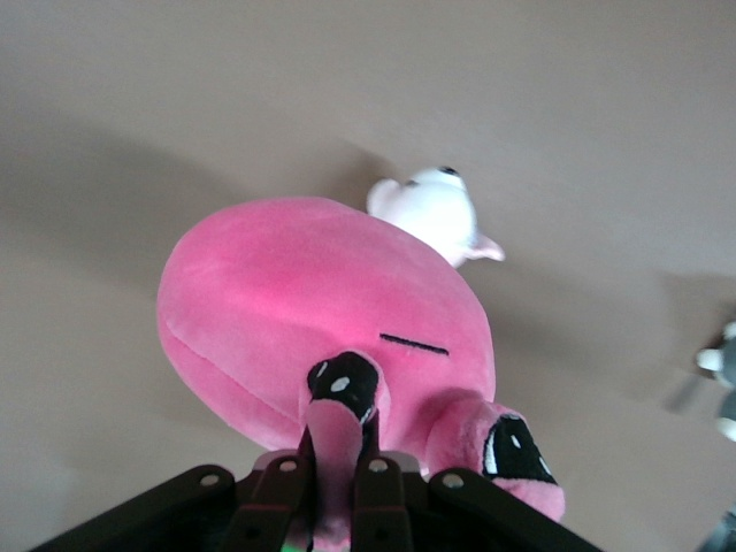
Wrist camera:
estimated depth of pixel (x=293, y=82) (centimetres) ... 49.6
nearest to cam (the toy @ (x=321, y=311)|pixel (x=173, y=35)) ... toy @ (x=321, y=311)
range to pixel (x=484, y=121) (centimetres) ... 56.6
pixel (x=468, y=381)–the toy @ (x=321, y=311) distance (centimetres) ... 7.2
